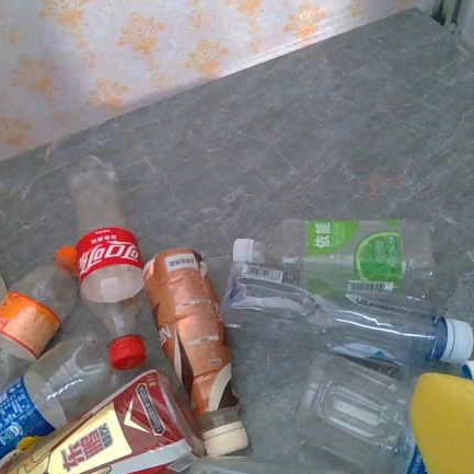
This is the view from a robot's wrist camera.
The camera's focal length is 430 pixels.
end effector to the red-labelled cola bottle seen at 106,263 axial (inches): 10.5
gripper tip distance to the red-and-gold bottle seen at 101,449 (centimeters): 23.7
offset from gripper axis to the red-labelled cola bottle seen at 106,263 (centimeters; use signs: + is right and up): -8.3, -12.1
